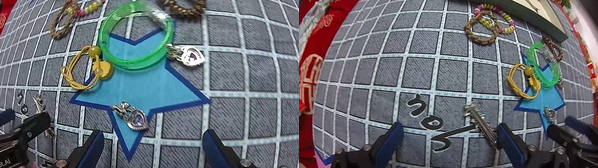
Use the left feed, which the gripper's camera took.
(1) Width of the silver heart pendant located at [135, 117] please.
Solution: 1.6 cm
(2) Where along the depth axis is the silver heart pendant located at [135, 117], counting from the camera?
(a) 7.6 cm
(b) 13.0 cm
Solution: b
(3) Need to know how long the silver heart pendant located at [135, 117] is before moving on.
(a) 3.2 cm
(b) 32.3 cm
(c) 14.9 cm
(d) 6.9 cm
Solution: a
